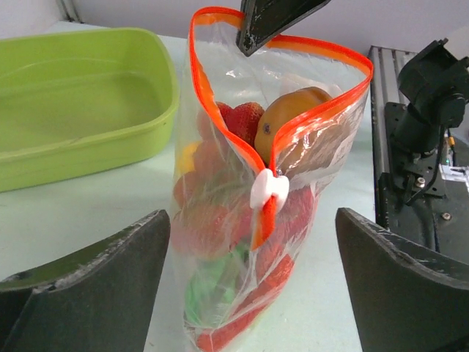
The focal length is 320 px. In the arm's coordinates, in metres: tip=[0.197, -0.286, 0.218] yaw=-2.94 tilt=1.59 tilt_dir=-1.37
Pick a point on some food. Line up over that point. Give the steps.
Food: pixel (235, 121)
Spot straight below the gripper: (251, 216)
Offset right in the picture ≈ -0.011 m
Offset up in the picture ≈ 0.099 m
Picture right, in the arm's axes = (cos(yaw), sin(yaw)) = (cos(-2.94), sin(-2.94)) = (-0.980, -0.200)
Picture up, in the arm's axes = (-sin(yaw), cos(yaw)) = (0.200, -0.980)
Move = offset right * picture right + offset up * picture up = -0.011 * (-0.980, -0.200) + 0.099 * (0.200, -0.980) = (0.031, -0.095) m
New position = tip + move = (0.197, -0.286) + (0.031, -0.095) = (0.228, -0.381) m
Distance to move = sqrt(0.031^2 + (-0.095)^2) = 0.100 m
Lined up before moving (within 0.02 m)? 0.100 >= 0.02, so no
